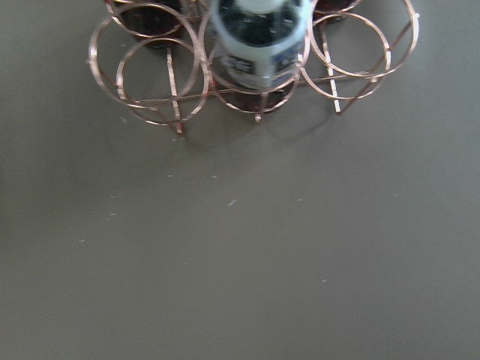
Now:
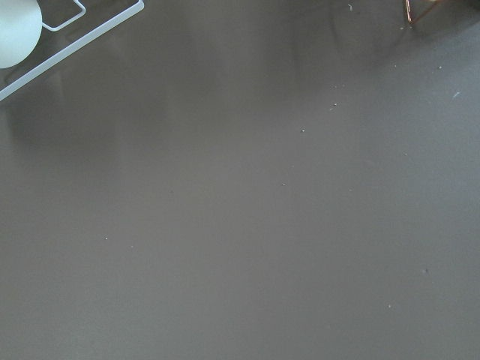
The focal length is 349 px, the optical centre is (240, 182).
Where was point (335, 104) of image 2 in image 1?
[111, 214]
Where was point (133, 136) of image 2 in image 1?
out of view
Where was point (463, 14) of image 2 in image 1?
[235, 124]
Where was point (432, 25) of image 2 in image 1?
[204, 136]
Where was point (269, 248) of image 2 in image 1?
out of view
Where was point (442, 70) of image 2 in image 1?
[216, 180]
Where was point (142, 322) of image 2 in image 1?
out of view
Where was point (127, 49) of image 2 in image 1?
out of view
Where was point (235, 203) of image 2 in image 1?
out of view
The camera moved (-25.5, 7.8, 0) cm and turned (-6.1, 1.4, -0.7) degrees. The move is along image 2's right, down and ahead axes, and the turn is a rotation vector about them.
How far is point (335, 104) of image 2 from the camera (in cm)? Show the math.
Same point in image 1: (111, 214)
Lens distortion: small
Without the rotation = (111, 214) rotated by (6.1, -1.4, 0.7) degrees = (102, 175)
Shift in x = 102 - 335 = -233 px
Pixels from centre = 102 - 240 = -138 px
Depth = (focal length · move right - pixels from centre · move ahead) / shift = (349 · (-25.5) - (-138) · 0) / (-233) = (-8899.5 - 0) / (-233) = -8899.5 / (-233) = 38.2 cm
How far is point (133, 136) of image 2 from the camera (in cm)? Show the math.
Same point in image 1: out of view, so can't triangulate
Depth ≈ 38.6 cm
